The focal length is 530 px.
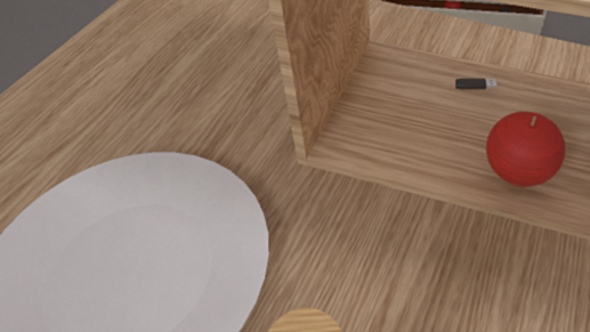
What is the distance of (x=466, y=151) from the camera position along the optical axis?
52.6 cm

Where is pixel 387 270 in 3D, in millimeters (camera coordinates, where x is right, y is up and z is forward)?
(82, -92, 468)

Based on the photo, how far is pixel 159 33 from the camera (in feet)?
2.38

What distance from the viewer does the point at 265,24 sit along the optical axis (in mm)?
715

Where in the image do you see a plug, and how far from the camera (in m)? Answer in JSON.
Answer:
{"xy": [476, 83], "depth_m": 0.572}

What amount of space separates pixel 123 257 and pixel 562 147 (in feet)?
1.33

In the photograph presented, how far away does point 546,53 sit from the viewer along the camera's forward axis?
61.8 centimetres

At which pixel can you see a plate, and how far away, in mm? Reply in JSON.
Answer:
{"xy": [115, 286], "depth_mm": 491}

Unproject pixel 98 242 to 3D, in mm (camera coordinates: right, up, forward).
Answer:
(-178, -69, 522)

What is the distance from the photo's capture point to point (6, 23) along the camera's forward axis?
2305 millimetres

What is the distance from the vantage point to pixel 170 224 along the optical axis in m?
0.53

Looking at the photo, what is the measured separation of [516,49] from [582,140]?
0.17 m

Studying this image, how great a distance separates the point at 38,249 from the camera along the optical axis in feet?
1.70

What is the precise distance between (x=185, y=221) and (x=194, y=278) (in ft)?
0.20

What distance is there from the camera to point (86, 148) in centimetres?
60.6
